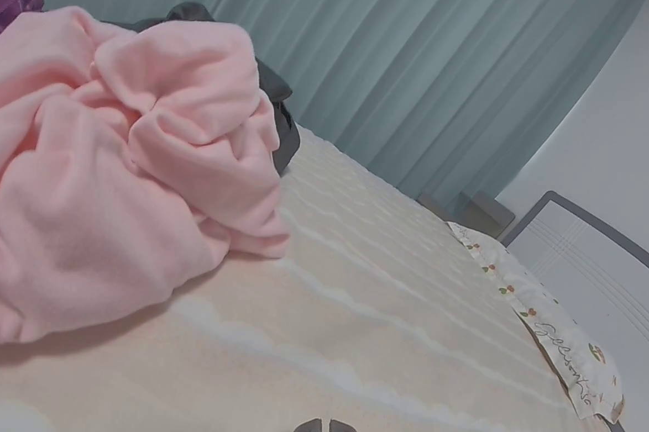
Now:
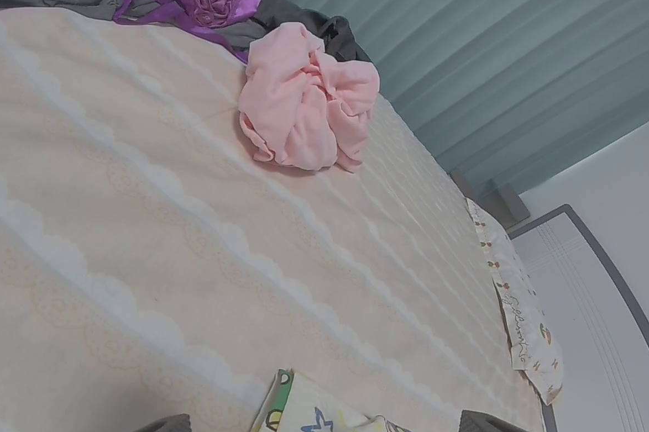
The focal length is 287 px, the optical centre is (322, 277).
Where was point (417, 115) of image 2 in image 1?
[364, 149]
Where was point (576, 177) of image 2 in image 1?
[547, 159]
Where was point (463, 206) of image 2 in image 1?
[448, 233]
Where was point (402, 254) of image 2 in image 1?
[414, 384]
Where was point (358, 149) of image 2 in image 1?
[270, 212]
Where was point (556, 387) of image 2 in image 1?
[618, 401]
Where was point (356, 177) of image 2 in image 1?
[288, 264]
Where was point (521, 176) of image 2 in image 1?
[492, 176]
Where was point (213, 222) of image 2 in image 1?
out of view
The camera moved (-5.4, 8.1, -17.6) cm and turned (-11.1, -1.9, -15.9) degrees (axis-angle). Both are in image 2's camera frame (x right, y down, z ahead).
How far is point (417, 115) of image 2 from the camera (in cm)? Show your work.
In image 1: (364, 149)
Lens distortion: too large to triangulate
Depth ≈ 128.2 cm
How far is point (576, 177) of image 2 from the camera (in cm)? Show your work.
In image 1: (547, 159)
Lens distortion: too large to triangulate
Depth ≈ 118.3 cm
